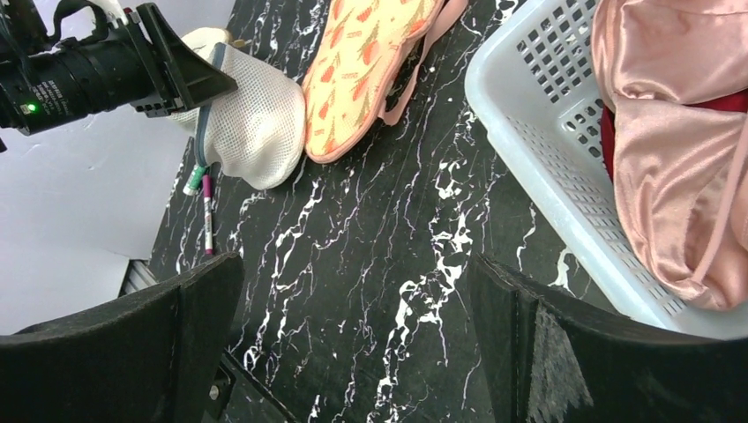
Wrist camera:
Looking down the gripper's axis, the fingertips are behind the white basket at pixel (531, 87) by 189 millimetres.
The left/right gap between the gripper fingers and the white basket measures 137 millimetres to the right.
Projected onto the approach axis, the distance from the fingertips to the bag at pixel (375, 30) comes to 353 millimetres.
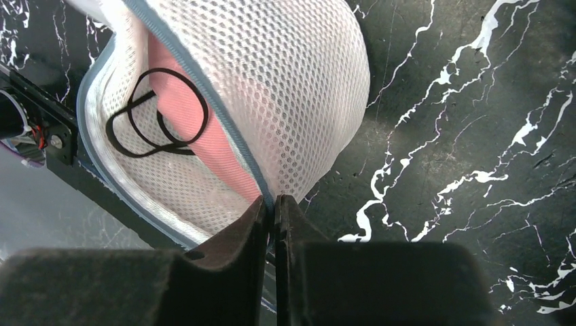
Looking down the gripper's axis, the fingertips are behind the laundry bag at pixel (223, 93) by 15 millimetres.
The left/right gap between the gripper fingers and the laundry bag measures 18 millimetres to the left.
